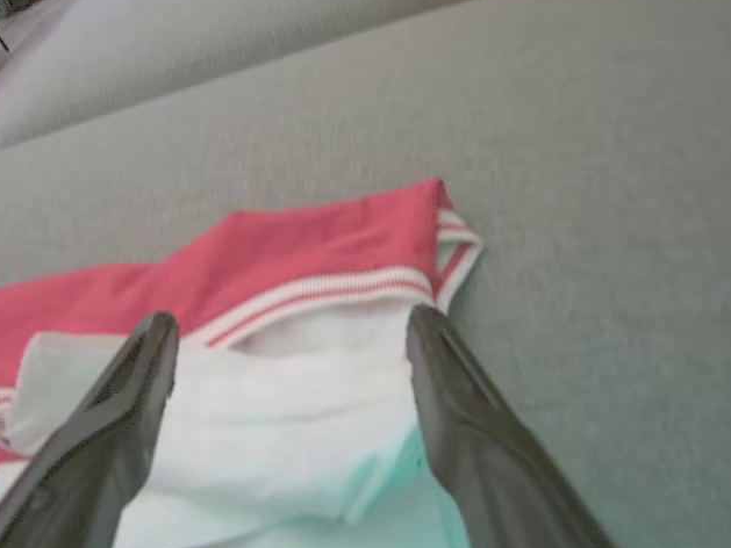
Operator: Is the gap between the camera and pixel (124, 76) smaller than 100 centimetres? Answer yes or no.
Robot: yes
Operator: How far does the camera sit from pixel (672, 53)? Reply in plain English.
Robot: Depth: 27 centimetres.
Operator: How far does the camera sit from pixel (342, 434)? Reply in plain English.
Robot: Roughly 14 centimetres.
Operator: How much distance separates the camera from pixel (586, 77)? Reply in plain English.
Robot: Close to 27 centimetres.
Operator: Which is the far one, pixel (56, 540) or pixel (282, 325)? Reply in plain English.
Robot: Pixel (282, 325) is further.
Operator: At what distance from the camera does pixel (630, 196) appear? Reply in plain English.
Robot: Roughly 21 centimetres from the viewpoint.
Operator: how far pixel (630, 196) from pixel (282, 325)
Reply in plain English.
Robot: It's about 13 centimetres.
